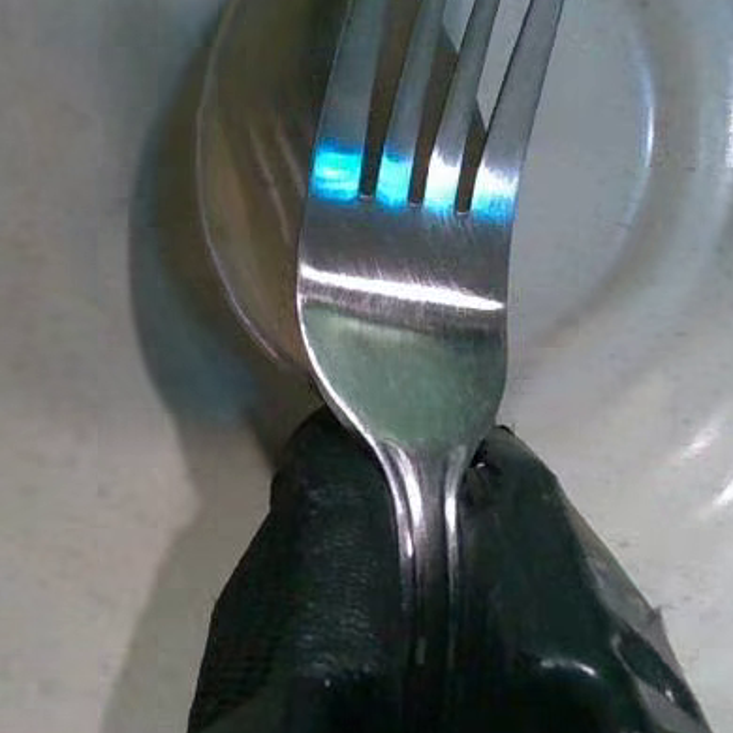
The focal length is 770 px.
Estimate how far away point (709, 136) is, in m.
0.128
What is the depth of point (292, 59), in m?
0.096
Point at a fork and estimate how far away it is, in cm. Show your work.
Position in the image: (403, 254)
Edge pixels: (305, 344), (505, 377)
Apparent span = sqrt((505 - 305)**2 + (377 - 344)**2) = 203 px
Actual span ~ 2.4 cm
Distance = focal length * actual span / apparent span = 770 * 2.4 / 203 = 9.1 cm
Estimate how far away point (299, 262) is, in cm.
8.9
